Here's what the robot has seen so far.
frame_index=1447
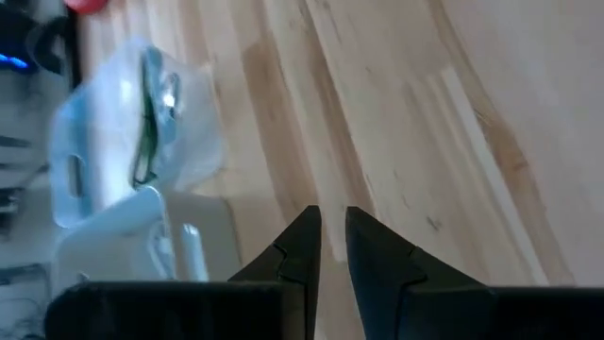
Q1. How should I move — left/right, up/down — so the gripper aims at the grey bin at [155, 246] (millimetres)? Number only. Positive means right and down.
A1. (-177, 138)

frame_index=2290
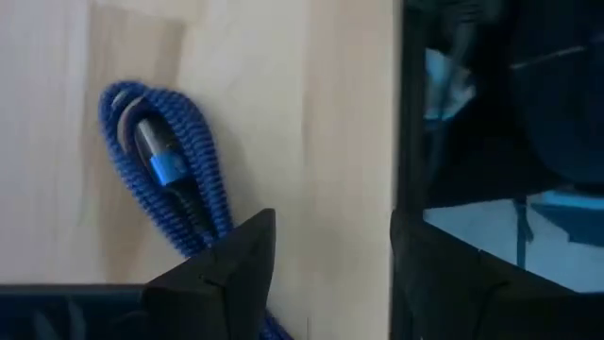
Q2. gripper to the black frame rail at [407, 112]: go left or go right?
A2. right

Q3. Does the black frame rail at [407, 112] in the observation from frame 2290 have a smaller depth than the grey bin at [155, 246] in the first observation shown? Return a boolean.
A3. True

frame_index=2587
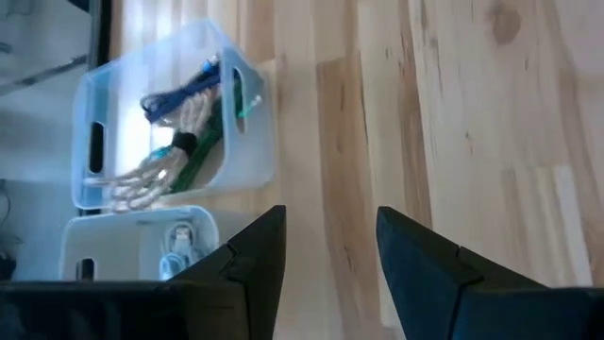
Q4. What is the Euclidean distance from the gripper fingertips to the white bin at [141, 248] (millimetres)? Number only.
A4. 323

